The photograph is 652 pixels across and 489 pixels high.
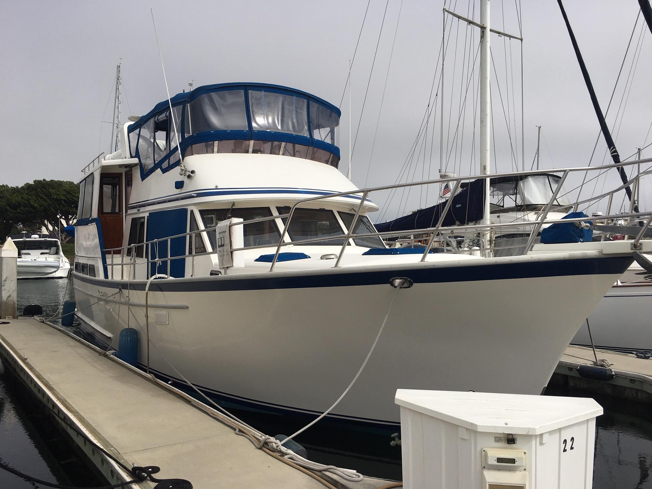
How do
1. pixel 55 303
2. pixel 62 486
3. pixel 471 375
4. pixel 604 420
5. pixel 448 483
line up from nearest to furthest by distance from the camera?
pixel 448 483, pixel 62 486, pixel 471 375, pixel 604 420, pixel 55 303

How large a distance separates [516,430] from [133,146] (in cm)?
818

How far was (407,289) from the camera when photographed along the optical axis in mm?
4196

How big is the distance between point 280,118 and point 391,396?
4484mm

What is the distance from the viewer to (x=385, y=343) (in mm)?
4474

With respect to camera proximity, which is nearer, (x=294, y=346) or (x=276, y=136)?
(x=294, y=346)

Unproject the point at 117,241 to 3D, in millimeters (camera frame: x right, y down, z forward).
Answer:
(-3794, -63, 8889)

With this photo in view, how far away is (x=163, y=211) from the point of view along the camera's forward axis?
279 inches

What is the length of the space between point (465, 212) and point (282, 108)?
355 centimetres

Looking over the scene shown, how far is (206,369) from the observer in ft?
19.3

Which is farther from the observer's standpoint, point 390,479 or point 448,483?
point 390,479

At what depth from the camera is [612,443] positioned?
6016 mm

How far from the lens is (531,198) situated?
1228cm

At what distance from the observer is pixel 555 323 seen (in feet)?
13.3

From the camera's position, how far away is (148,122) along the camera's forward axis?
8.20 metres

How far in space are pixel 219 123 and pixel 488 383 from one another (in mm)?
4973

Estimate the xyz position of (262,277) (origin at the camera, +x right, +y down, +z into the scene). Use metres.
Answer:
(-0.63, 0.33, 4.84)

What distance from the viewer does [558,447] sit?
2.54m

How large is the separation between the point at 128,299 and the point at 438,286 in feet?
16.3

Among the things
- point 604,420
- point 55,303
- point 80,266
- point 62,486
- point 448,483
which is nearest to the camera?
point 448,483

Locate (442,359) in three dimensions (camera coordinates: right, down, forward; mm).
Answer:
(1030, 1020, 4346)

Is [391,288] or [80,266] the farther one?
[80,266]

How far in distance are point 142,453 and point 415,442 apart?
96.7 inches
